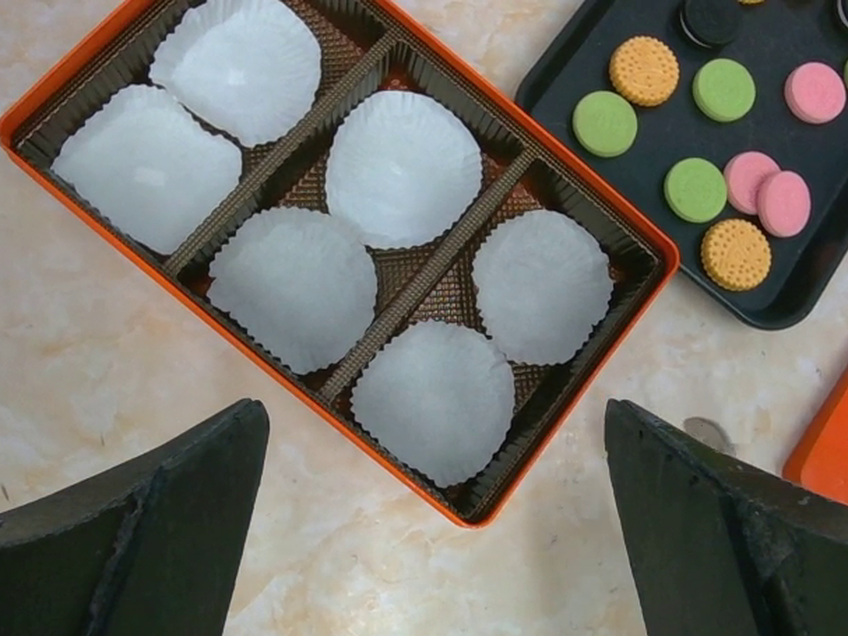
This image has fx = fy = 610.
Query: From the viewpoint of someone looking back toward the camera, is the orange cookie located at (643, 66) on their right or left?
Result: left
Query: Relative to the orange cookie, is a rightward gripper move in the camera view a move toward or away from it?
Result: toward
